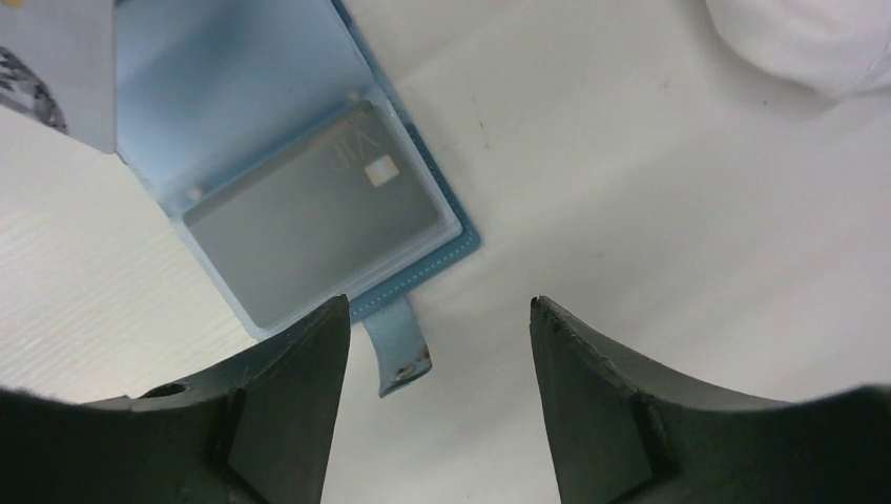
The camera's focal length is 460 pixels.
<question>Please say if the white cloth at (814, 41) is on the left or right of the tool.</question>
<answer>Right.</answer>
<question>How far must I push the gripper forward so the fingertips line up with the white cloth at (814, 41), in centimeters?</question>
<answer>6.7 centimeters.</answer>
